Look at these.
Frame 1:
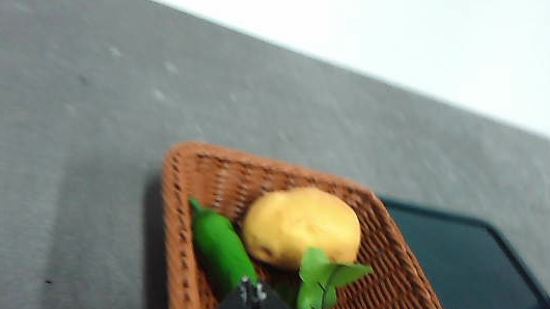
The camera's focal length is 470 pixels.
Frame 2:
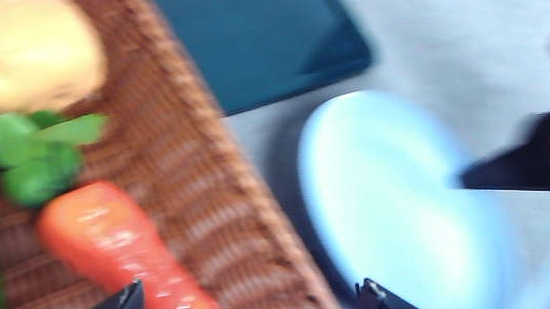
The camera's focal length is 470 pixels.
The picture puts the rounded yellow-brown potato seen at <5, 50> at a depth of 8.1 in.
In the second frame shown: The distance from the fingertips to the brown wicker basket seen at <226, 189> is 4.7 in.
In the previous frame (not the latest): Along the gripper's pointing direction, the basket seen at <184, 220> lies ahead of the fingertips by 6.0 in.
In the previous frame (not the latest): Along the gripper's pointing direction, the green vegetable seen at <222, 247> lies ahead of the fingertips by 6.6 in.
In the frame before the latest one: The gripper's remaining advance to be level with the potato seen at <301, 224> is 7.3 in.
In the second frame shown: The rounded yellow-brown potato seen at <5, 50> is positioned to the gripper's left.
